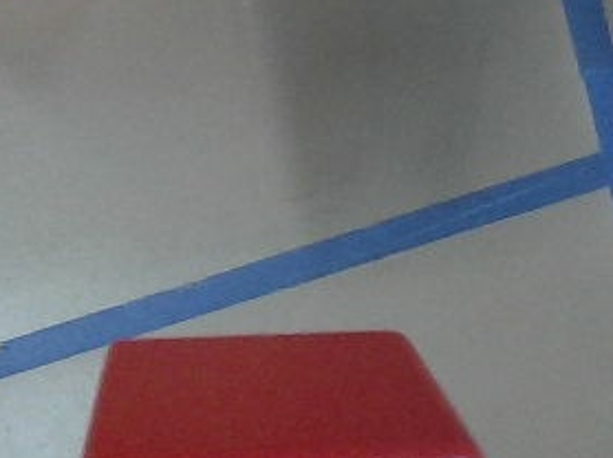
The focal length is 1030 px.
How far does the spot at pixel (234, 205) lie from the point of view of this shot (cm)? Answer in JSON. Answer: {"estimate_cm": 27.4}
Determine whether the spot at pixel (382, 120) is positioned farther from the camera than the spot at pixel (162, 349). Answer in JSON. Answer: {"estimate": true}
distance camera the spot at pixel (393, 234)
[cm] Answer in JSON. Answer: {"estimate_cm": 28.1}
